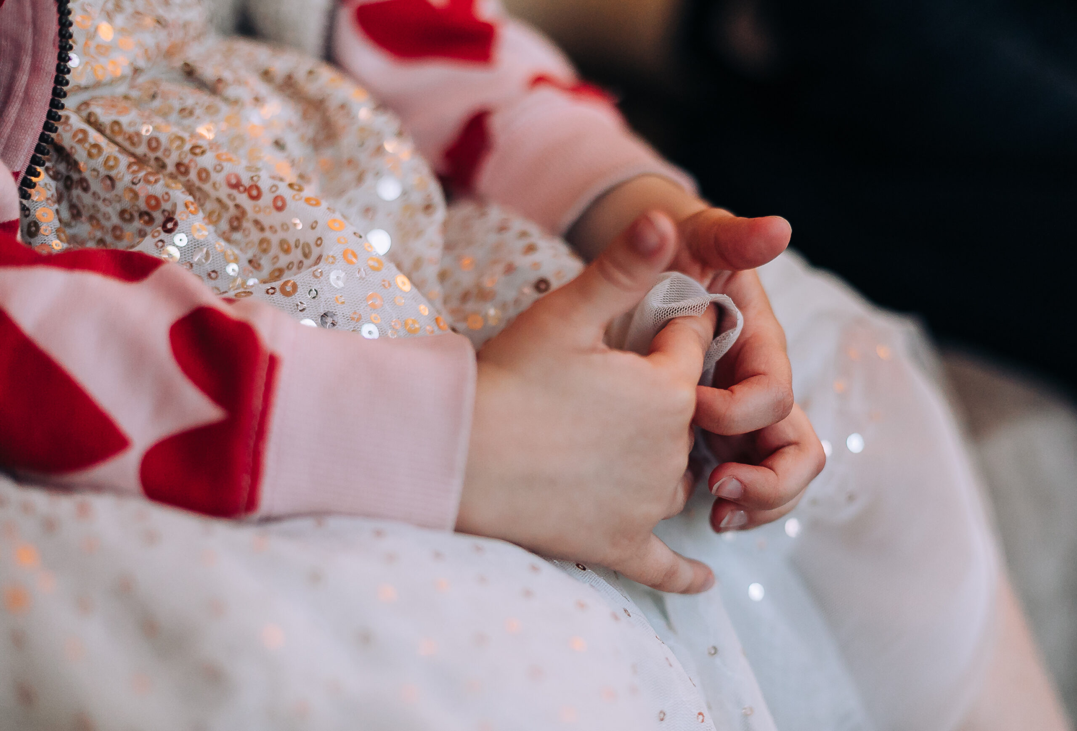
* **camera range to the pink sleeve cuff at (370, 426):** 22 cm
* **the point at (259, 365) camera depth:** 21 cm
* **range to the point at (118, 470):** 20 cm
